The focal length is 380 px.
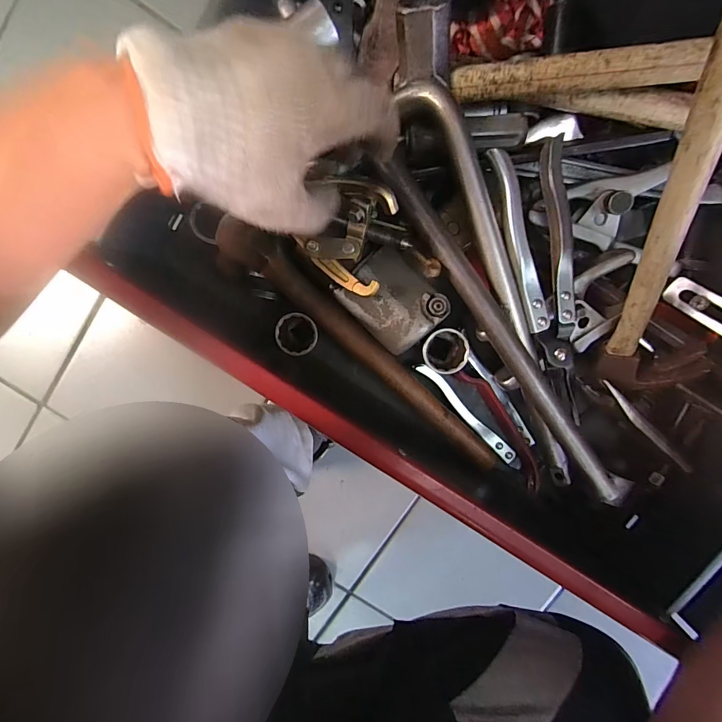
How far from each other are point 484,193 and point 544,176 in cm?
5.4

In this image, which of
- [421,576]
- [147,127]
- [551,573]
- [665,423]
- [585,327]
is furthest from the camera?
[421,576]

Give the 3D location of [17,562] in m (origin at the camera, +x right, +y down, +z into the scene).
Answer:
(-0.111, 0.066, 0.125)

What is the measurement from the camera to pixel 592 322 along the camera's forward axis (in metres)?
0.345

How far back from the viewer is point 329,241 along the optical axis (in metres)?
0.329

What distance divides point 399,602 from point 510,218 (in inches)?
24.70

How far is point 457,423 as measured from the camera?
15.27 inches

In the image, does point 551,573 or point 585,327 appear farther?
point 585,327

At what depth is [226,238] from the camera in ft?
1.133

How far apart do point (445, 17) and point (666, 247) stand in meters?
0.225

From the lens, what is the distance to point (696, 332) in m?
0.340

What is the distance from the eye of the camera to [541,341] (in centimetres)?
33.4

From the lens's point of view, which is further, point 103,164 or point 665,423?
point 665,423

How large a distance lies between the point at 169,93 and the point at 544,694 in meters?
0.483

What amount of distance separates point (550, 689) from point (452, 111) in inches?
18.57

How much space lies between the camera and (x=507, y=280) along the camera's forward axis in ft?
1.066

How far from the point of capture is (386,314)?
342mm

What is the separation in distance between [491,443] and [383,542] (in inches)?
14.10

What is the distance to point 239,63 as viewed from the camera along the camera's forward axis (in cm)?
19.3

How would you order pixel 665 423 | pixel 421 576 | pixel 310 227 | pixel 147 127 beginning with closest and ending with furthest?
pixel 147 127
pixel 310 227
pixel 665 423
pixel 421 576

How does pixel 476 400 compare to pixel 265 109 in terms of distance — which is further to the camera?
pixel 476 400

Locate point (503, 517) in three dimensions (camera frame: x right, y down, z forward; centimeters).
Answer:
(15.9, 17.5, 42.2)

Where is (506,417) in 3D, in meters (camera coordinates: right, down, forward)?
(0.152, 0.059, 0.397)
